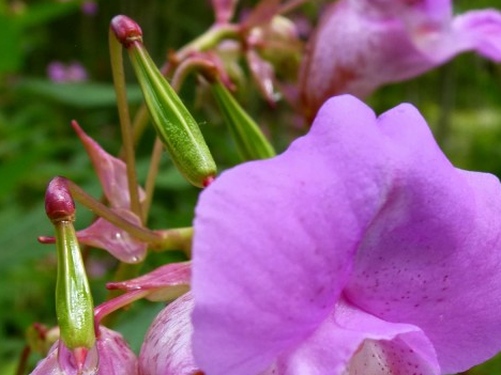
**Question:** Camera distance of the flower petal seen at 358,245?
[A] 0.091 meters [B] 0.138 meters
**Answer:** A

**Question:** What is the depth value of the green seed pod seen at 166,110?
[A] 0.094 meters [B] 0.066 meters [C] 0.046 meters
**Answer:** A

